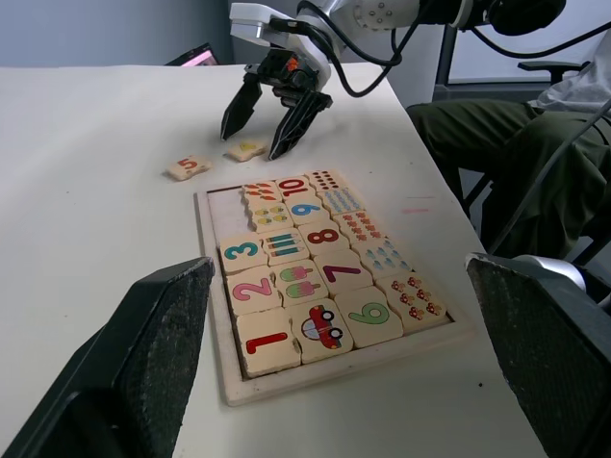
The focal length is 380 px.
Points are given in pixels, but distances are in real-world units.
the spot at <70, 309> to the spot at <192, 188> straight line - 14 cm
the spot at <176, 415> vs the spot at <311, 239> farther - The spot at <311, 239>
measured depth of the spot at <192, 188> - 32 cm
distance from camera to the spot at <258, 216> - 28 cm
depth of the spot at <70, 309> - 21 cm
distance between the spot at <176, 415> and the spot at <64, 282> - 20 cm
